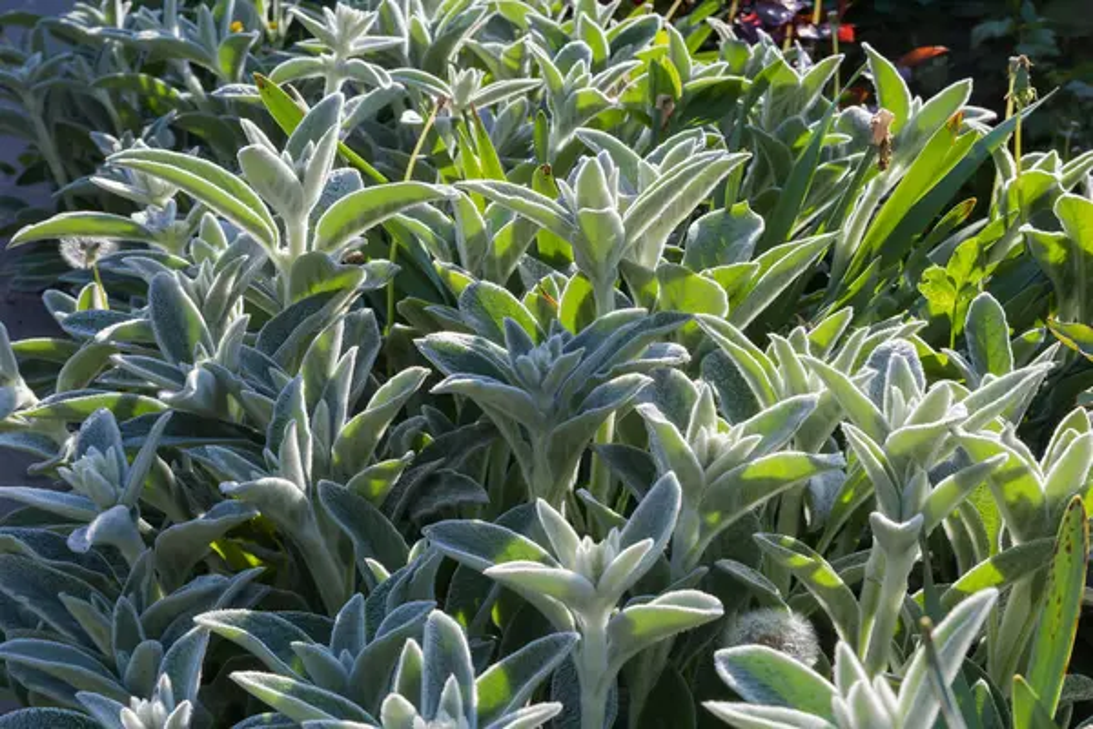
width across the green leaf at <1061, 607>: 0.7 inches
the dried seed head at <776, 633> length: 1.8 inches
